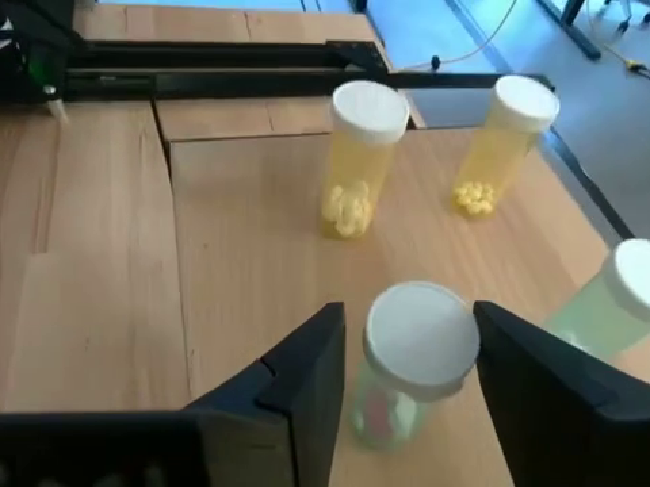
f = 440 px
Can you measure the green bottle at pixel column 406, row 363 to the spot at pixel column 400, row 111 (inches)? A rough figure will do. About 3 in apart.
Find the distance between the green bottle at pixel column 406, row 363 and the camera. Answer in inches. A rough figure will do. Approximately 4 in.
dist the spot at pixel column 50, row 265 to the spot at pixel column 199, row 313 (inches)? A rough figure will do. Around 9 in.
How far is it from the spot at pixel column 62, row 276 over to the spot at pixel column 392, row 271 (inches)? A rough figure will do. About 10 in.
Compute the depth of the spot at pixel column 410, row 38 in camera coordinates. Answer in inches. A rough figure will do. About 89 in from the camera.
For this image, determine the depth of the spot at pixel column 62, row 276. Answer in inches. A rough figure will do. Maybe 13 in.
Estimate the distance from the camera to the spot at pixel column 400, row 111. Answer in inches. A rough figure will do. About 6 in from the camera.
